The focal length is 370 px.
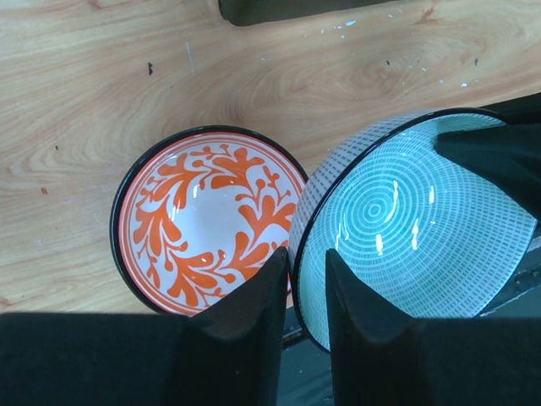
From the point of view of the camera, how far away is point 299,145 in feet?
0.973

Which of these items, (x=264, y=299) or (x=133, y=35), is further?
(x=133, y=35)

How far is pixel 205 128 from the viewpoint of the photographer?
0.695 ft

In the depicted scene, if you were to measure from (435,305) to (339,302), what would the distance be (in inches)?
4.07

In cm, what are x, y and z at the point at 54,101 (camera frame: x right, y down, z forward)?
(-14.1, -6.7, 25.4)

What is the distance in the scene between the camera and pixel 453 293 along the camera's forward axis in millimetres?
165

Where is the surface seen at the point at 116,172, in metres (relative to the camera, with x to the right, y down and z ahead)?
(-0.108, -0.022, 0.268)

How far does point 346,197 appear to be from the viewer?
156 mm

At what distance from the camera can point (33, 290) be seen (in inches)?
10.47

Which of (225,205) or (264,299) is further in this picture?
(225,205)

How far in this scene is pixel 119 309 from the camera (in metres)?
0.281

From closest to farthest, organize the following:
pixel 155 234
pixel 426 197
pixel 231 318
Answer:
1. pixel 231 318
2. pixel 426 197
3. pixel 155 234

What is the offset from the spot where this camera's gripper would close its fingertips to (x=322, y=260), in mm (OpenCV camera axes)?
(7, 4, 4)

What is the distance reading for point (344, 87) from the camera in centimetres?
29.9

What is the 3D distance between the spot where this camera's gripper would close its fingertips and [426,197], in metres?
0.066

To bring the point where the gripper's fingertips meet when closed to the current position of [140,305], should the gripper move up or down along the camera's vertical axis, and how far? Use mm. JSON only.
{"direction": "down", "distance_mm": 57}

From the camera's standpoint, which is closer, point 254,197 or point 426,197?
point 426,197

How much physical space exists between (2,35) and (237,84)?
0.480 ft

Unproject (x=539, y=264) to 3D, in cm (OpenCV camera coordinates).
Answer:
(30.1, 6.9, 37.6)

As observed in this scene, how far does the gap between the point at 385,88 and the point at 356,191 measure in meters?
0.188

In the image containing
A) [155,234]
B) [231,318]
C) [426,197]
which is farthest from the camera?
[155,234]

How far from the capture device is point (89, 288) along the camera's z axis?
274mm

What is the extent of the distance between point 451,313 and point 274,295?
0.368 feet

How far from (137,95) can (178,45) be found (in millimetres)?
46

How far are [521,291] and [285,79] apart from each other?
13.27 inches

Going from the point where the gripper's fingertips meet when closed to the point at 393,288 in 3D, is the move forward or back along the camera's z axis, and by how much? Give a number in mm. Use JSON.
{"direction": "forward", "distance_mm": 22}

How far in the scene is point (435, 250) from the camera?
17.0 centimetres
